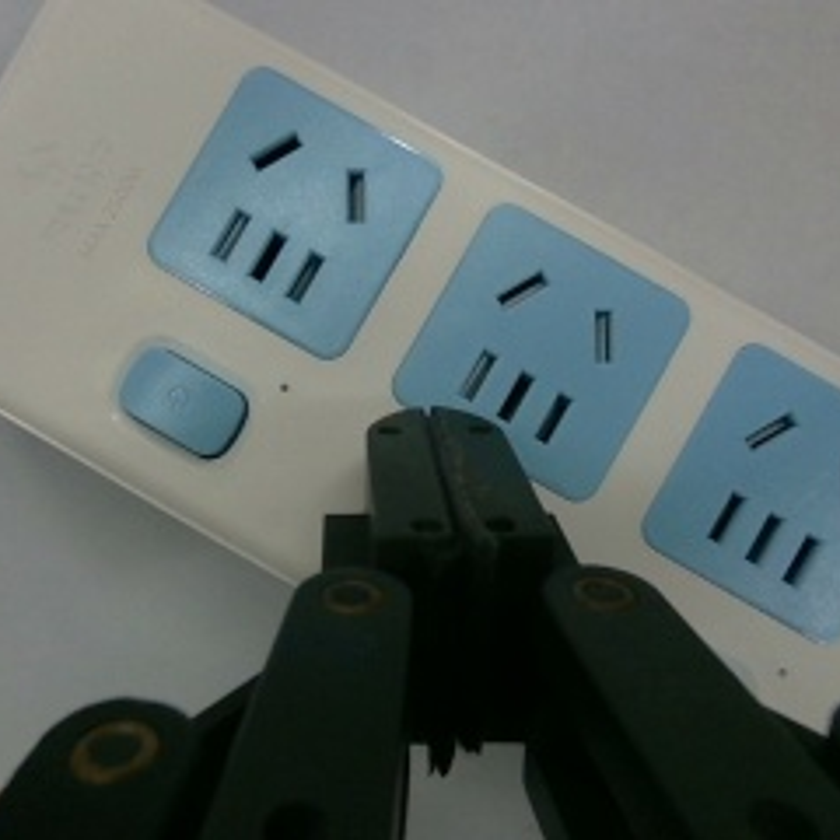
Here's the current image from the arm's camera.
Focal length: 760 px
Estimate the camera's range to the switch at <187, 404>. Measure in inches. ~4.5 inches
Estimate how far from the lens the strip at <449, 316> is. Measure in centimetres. ~11.9 centimetres
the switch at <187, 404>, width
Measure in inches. ~0.5 inches
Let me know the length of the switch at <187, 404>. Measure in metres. ~0.019 metres
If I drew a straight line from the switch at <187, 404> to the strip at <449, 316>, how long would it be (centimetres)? ~4.3 centimetres
